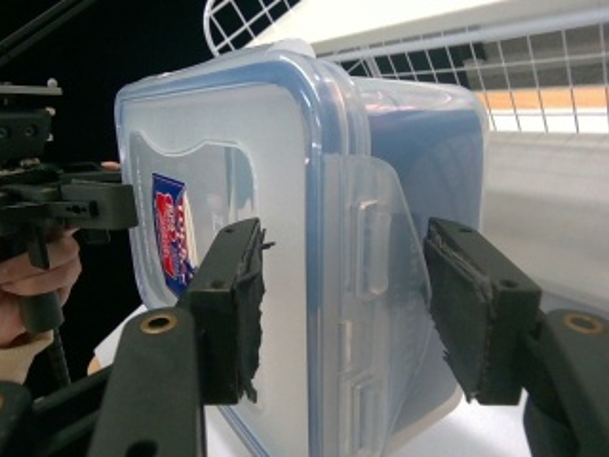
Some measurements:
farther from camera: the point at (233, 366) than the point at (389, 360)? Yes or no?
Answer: no
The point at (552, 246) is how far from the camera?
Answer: 29.4 cm
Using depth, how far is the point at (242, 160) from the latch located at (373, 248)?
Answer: 5.7 cm
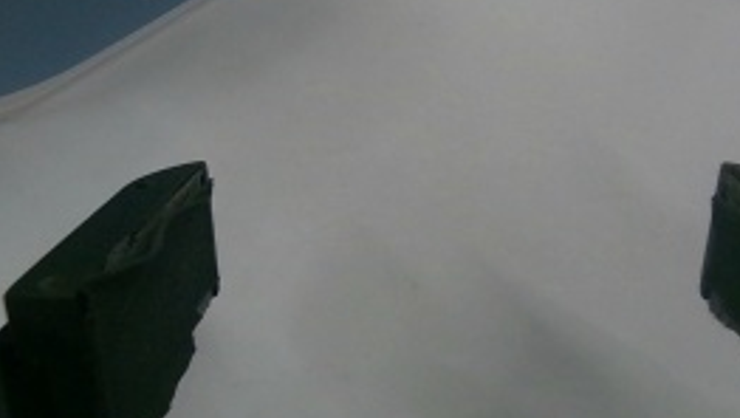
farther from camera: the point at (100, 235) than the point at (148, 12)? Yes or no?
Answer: no
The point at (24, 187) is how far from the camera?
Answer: 14.1 cm
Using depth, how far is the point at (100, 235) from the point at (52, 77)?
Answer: 9.6 cm
